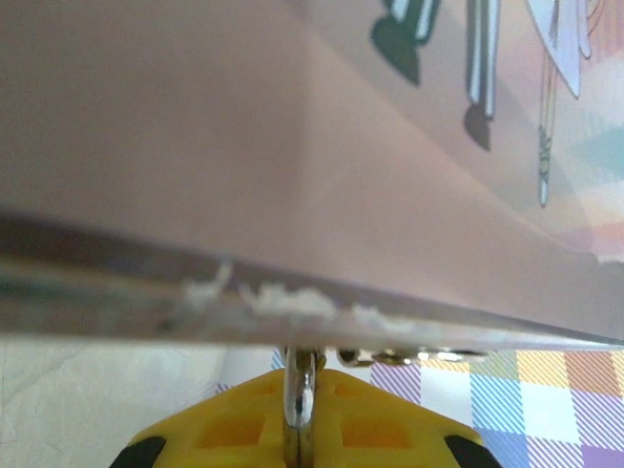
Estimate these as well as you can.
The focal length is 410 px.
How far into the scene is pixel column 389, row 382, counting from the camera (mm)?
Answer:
Approximately 723 mm.
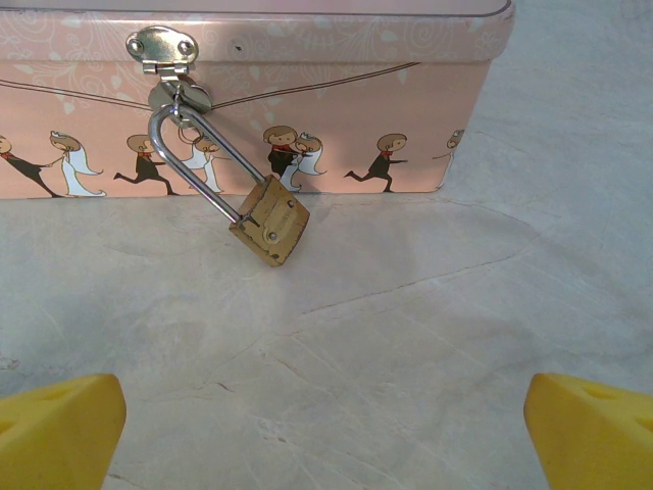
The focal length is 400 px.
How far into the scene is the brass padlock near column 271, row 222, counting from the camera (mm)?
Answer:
Approximately 163 mm.
